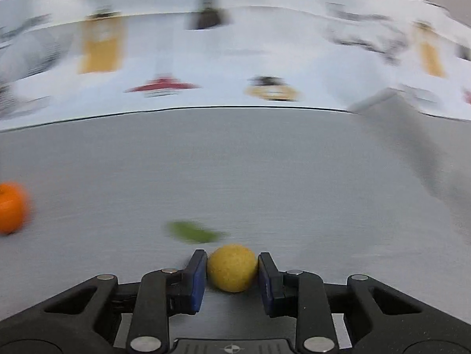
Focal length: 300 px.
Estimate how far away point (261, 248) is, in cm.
17.9
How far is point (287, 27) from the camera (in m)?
0.427
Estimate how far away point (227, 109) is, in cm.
31.6
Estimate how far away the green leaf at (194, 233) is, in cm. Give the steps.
True size ≈ 3.6 cm
Edges: (166, 224), (217, 241)
Size in the image = √((217 − 166)² + (241 − 224)²) = 54 px
Depth = focal length × true size ÷ size in the image = 300 × 3.6 ÷ 54 = 20.0 cm
